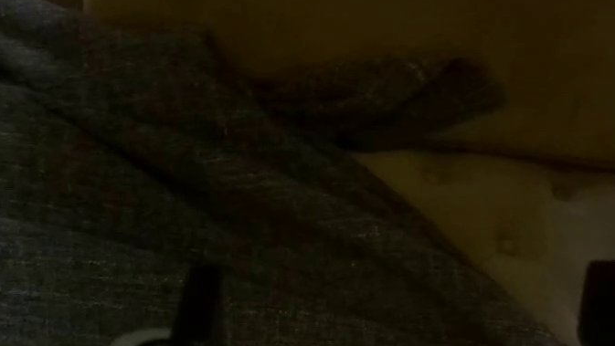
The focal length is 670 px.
<question>Estimate, in the real 3D scene, the distance from the spot at 551,243 to the spot at 579,213. Report lengths in mm.</question>
<answer>About 60 mm</answer>
<question>i need the depth for the spot at 582,231
Report lengths in mm.</question>
<answer>About 775 mm</answer>
<question>Estimate the distance that separates the spot at 582,231 and the spot at 465,25. Report lengths in mm.</question>
<answer>About 269 mm</answer>
<question>Depth of the spot at 195,205 from the viewer (mm)?</question>
<answer>About 719 mm</answer>
<question>From this vantage point, how far off is the spot at 42,144 (mm)?</question>
<answer>About 712 mm</answer>
<question>Work out how far the spot at 551,243 is from the camera's viewpoint. Report lengths in mm.</question>
<answer>About 764 mm</answer>
<question>Straight-line distance, the spot at 228,343 to the spot at 42,144 (mm)?</question>
<answer>About 303 mm</answer>
